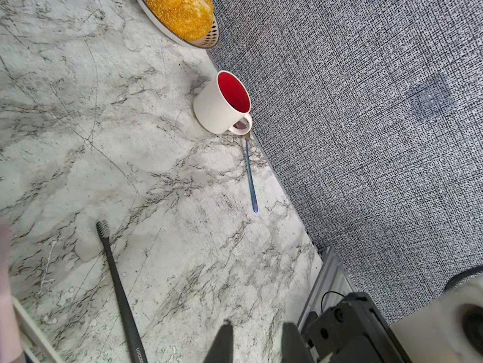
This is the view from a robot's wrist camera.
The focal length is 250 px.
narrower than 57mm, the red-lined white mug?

no

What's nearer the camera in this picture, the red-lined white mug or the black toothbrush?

black toothbrush

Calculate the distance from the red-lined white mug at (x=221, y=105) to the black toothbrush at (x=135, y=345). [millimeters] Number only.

347

